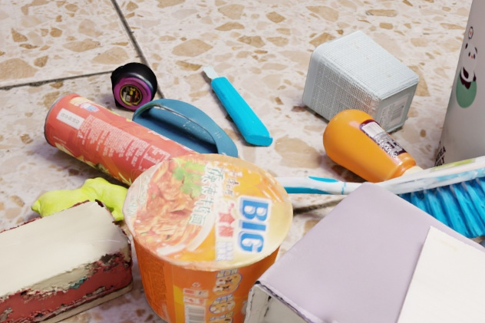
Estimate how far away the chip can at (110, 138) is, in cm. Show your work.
Edge pixels: (59, 97), (179, 155)
Physical span parallel to the image plane ≈ 14.9 cm
Apparent span = sqrt((179 - 59)^2 + (155 - 97)^2) = 133 px
Focal length ≈ 700 px
Depth = focal length * physical span / apparent span = 700 * 14.9 / 133 = 78.4 cm
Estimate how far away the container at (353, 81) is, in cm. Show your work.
Edge pixels: (308, 68), (415, 91)
Physical span parallel to the image plane ≈ 13.8 cm
Apparent span = sqrt((415 - 308)^2 + (91 - 68)^2) = 109 px
Depth = focal length * physical span / apparent span = 700 * 13.8 / 109 = 88.6 cm
